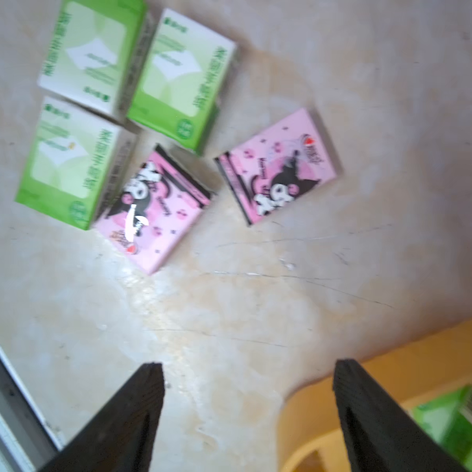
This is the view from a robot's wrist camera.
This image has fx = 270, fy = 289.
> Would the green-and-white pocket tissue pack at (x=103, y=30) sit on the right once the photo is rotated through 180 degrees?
yes
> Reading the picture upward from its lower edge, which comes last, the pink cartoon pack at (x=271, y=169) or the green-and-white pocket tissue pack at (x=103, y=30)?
the green-and-white pocket tissue pack
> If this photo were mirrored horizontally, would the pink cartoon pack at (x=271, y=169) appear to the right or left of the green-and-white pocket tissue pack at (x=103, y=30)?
left
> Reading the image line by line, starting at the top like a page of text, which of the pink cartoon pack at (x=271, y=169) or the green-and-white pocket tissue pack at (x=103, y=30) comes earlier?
the green-and-white pocket tissue pack
